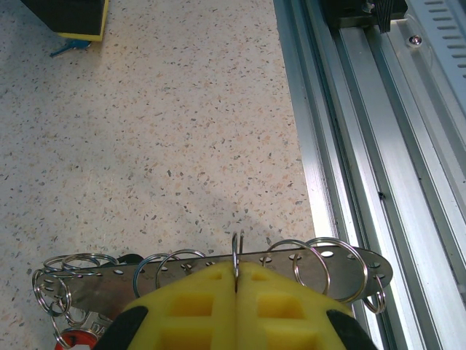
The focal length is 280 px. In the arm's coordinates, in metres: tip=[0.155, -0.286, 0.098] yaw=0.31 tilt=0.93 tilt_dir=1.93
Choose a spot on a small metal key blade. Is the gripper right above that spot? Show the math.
Small metal key blade: at (75, 45)
Spot straight below the gripper: (245, 294)
Offset right in the image ≈ -0.161 m
Offset up in the image ≈ 0.216 m
Image right, in the arm's axes = (cos(yaw), sin(yaw)) = (cos(0.31), sin(0.31)) = (0.952, 0.305)
Image up, in the arm's axes = (-sin(yaw), cos(yaw)) = (-0.305, 0.952)
Move = offset right × image right + offset up × image up = -0.161 × (0.952, 0.305) + 0.216 × (-0.305, 0.952) = (-0.219, 0.157) m
Goal = tip + move = (0.155, -0.286) + (-0.219, 0.157) = (-0.064, -0.129) m
Distance to move = √((-0.219)² + 0.157²) = 0.269 m
Lined up (within 0.02 m)? 0.269 ≥ 0.02, so no
